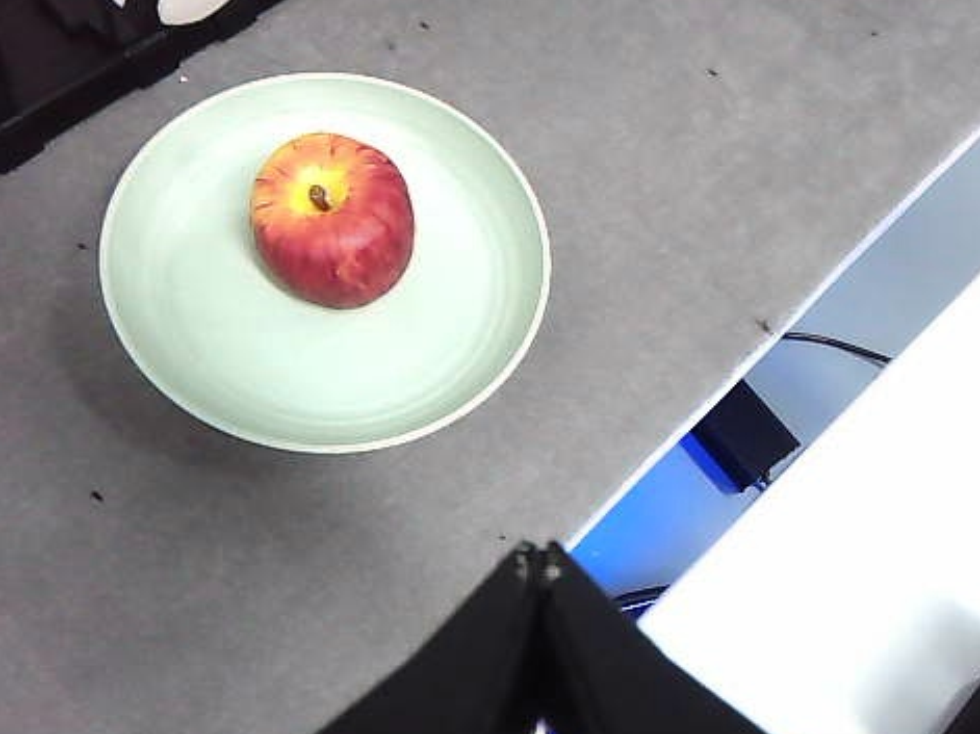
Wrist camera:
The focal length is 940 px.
A snug case is made for the green plate at (279, 371) and another for the apple. Which case should the gripper reach for to store the green plate at (279, 371), the smaller box or the bigger box?
Answer: the bigger box
For a product photo, which of the green plate at (279, 371) or the apple would fit in the smaller light tent?
Answer: the apple
